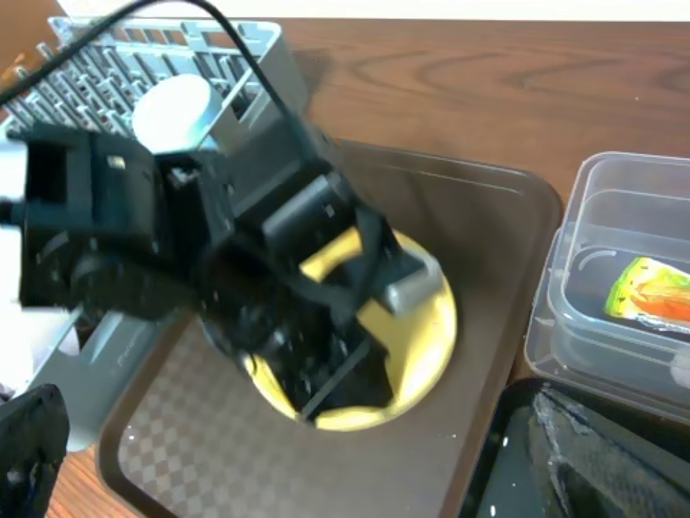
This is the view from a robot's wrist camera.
Compute the x-y correction (end-effector frame, no approach) needed to point the gripper at the brown tray located at <203, 455>. -> Left by 75 millimetres and down by 244 millimetres.
How much left-right adjustment before the fingers are lined up with the snack wrapper located at <660, 297>? -> Right by 259 millimetres.
Moving forward 300 millimetres along where it's aimed, does the hand stay short of the brown tray located at <203, 455>? (Y/N) -> N.
